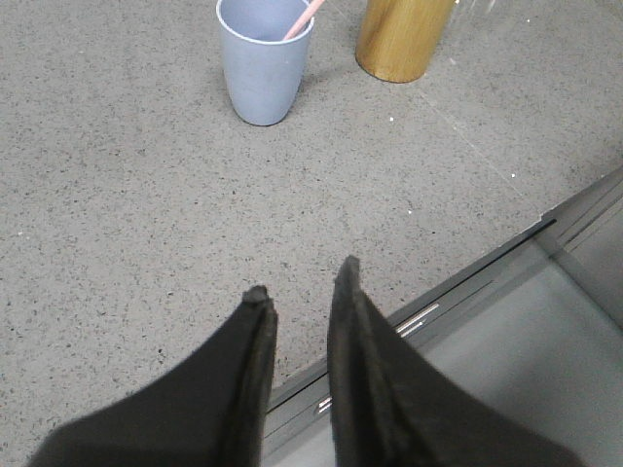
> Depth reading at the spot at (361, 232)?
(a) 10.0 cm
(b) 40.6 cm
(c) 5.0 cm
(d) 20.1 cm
b
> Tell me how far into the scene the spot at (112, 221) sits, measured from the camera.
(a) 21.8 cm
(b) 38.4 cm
b
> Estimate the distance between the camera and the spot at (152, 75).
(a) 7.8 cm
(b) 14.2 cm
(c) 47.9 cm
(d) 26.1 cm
c
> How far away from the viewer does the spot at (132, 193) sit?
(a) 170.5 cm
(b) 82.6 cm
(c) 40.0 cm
c
